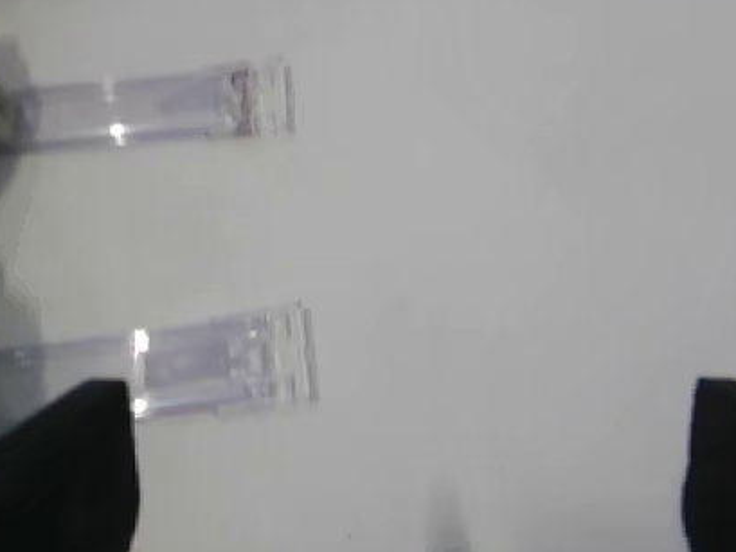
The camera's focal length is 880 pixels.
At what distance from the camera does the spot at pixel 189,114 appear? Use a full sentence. From the lens, the spot at pixel 189,114 is about 38.7 centimeters away.
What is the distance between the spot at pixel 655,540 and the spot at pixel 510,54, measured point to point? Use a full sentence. The segment joining the spot at pixel 655,540 and the spot at pixel 510,54 has a length of 21.6 centimeters.
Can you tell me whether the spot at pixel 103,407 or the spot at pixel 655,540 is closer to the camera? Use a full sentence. Of the spot at pixel 655,540 and the spot at pixel 103,407, the one nearer the lens is the spot at pixel 103,407.
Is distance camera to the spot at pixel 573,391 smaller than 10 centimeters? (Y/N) N.
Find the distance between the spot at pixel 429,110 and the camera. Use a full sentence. The distance from the camera to the spot at pixel 429,110 comes out to 38.2 centimeters.
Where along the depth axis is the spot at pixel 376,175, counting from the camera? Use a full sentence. The spot at pixel 376,175 appears at a camera distance of 36.8 centimeters.
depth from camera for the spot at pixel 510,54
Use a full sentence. Relative to the camera, the spot at pixel 510,54 sits at a depth of 39.3 centimeters.
